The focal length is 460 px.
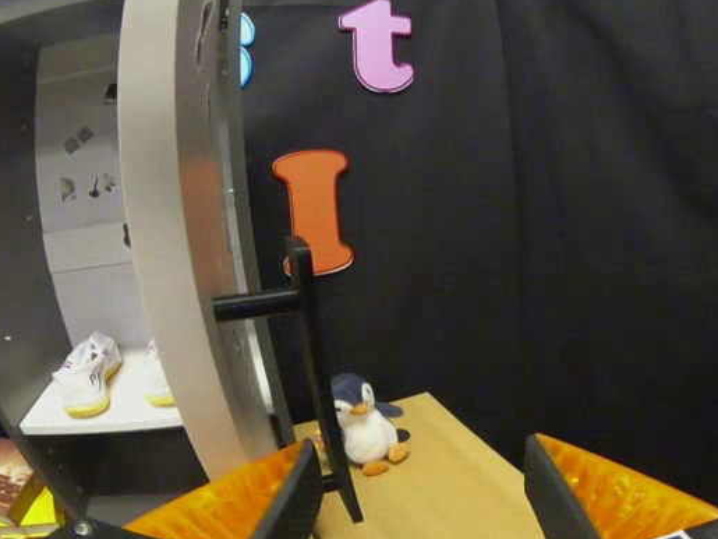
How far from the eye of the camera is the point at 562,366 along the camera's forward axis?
1.133m

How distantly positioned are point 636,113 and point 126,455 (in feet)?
4.163

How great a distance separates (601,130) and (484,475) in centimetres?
89.6

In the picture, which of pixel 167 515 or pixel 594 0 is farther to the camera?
pixel 594 0

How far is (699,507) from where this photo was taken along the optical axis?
7.4 cm

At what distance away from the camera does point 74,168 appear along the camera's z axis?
0.643 metres

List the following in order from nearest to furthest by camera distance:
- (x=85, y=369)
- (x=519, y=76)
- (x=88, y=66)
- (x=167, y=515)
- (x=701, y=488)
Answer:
(x=167, y=515) < (x=85, y=369) < (x=88, y=66) < (x=701, y=488) < (x=519, y=76)

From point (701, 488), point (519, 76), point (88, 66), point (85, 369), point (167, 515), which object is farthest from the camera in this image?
point (519, 76)

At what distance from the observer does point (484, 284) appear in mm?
1193

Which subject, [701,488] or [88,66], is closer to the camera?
[88,66]

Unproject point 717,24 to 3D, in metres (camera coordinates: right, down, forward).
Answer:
(0.670, -0.551, 0.550)

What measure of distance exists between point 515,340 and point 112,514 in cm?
113.8

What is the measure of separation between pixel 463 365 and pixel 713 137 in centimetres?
91.3

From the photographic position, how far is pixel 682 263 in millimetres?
768

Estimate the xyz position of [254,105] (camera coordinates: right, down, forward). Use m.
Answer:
(-0.241, -0.409, 0.934)

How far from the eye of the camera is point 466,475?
76.7 cm

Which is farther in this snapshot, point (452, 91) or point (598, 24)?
point (452, 91)

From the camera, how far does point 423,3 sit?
99.8 centimetres

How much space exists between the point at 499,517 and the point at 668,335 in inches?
22.52

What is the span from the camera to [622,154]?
2.836 feet

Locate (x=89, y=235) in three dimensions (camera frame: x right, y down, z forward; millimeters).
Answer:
(-452, -60, 667)

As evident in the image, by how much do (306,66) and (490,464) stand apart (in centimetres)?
104.9

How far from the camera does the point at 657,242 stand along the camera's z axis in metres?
0.819
